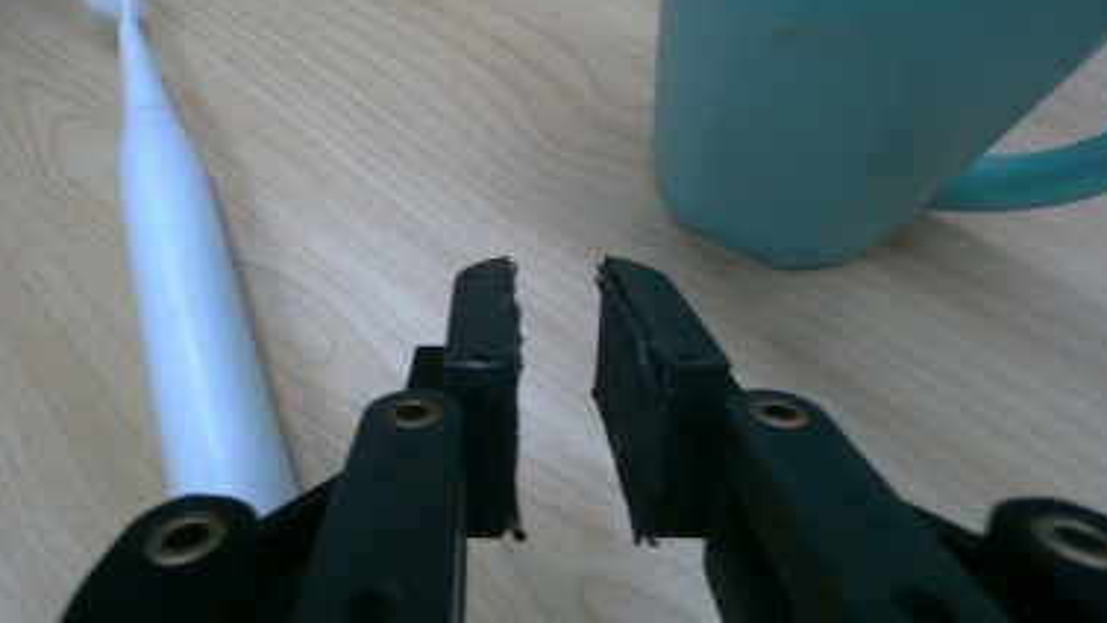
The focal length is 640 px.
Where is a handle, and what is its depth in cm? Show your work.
Location: (1008, 183)
Opposite edges: (1023, 153), (1034, 208)
Span in the image = sqrt((1034 - 1023)^2 + (208 - 153)^2) = 56 px
True span ≈ 1.3 cm
Distance = focal length * true span / span in the image = 640 * 1.3 / 56 = 14.9 cm
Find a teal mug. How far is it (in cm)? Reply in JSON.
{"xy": [870, 36], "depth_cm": 10.2}
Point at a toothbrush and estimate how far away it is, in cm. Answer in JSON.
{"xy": [224, 448], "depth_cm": 13.9}
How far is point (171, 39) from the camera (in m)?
0.24
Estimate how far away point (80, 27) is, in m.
0.25
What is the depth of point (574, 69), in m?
0.22
